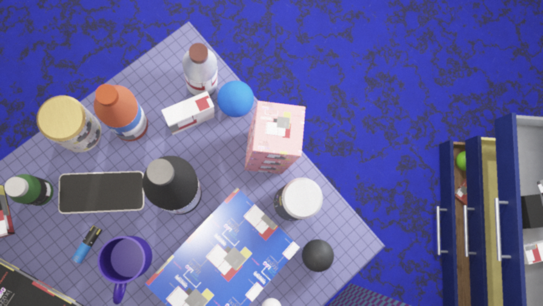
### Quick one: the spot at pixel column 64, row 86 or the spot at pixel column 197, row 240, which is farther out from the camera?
The spot at pixel column 64, row 86

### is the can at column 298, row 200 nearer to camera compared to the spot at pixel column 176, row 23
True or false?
True

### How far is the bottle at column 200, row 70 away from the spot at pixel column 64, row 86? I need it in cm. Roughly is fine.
100 centimetres

